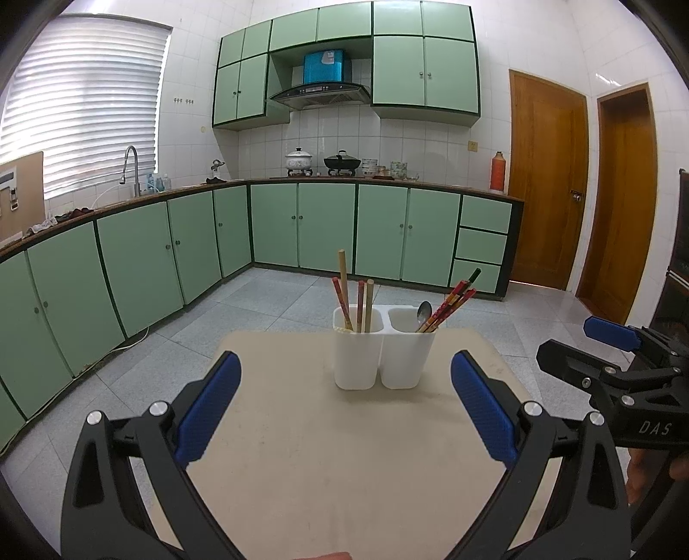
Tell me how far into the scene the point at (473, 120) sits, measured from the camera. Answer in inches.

Estimated at 62.7 inches.

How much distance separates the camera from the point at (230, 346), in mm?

Roughly 497 millimeters from the viewpoint.

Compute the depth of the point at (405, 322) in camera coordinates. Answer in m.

0.421 meters, roughly.

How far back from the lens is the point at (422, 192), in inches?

Roughly 66.8 inches from the viewpoint.

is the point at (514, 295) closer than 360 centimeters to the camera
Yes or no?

yes

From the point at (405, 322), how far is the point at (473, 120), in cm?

197.1 centimeters

